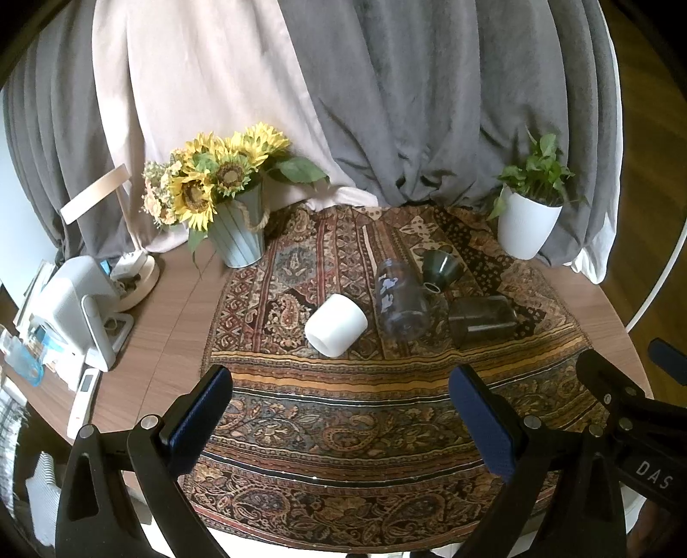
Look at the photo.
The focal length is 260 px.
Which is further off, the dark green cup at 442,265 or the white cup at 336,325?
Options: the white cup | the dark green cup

the dark green cup

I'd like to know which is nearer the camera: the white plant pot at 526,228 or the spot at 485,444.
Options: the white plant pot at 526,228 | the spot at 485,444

the spot at 485,444

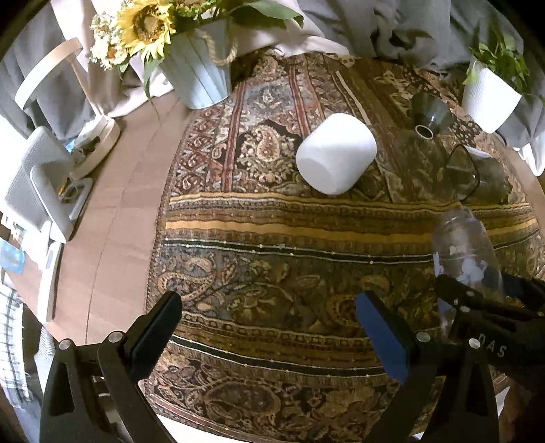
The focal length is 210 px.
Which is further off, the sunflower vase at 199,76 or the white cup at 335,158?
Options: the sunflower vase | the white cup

the sunflower vase

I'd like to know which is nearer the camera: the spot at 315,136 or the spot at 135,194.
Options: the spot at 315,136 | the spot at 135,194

the spot at 315,136

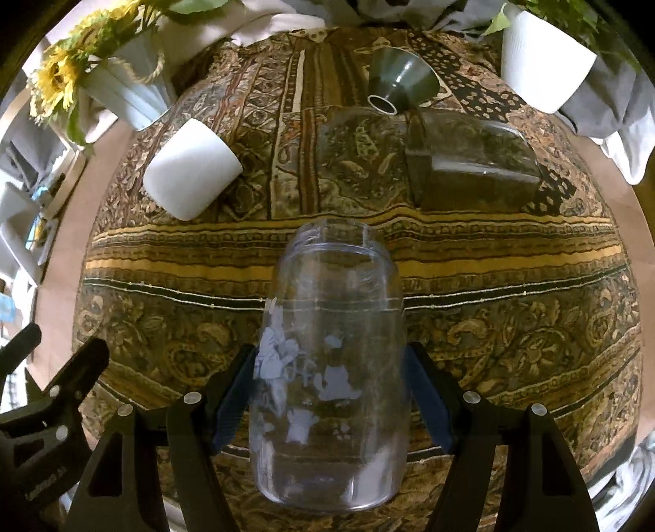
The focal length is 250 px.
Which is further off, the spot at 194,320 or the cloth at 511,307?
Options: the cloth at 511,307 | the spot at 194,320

the spot at 194,320

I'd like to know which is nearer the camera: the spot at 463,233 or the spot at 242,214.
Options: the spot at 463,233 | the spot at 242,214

the spot at 463,233

